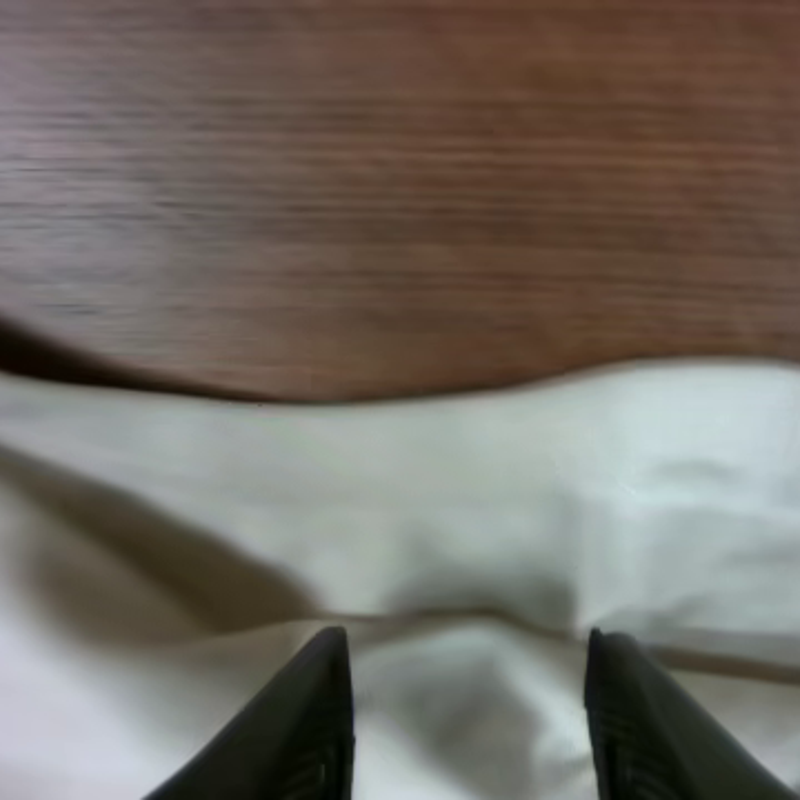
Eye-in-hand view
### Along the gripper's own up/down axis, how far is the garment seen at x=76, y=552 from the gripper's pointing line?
0.3 cm up.

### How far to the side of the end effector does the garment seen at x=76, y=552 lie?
6.4 cm to the left.

